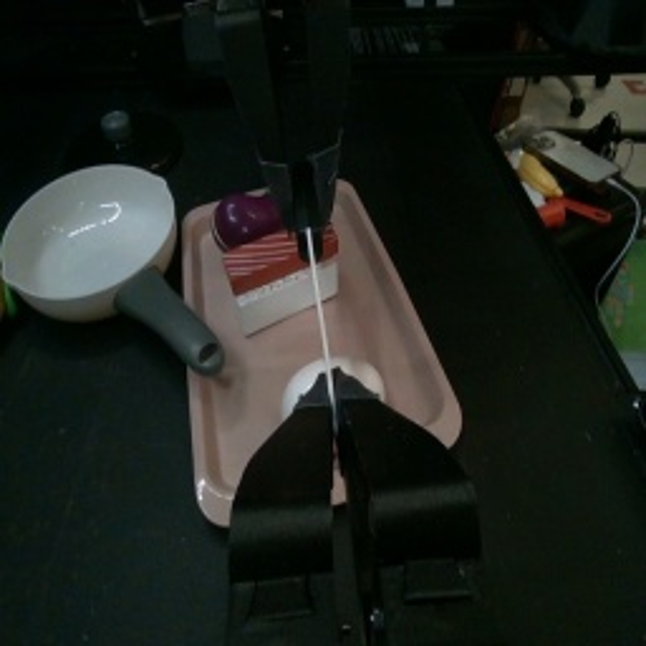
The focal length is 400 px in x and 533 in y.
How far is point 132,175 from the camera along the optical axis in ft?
1.272

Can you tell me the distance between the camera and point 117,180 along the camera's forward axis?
0.390 metres
